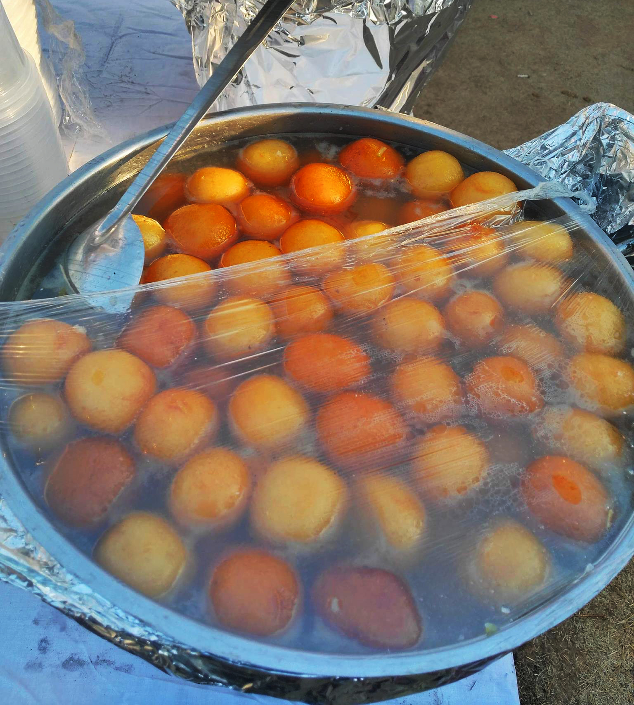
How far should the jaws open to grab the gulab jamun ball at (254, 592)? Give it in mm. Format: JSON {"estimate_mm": 41}
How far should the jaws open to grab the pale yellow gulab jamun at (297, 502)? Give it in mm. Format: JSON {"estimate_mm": 44}
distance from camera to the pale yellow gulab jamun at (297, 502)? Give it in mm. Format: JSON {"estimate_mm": 354}
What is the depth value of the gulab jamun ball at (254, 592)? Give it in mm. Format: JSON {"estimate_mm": 338}
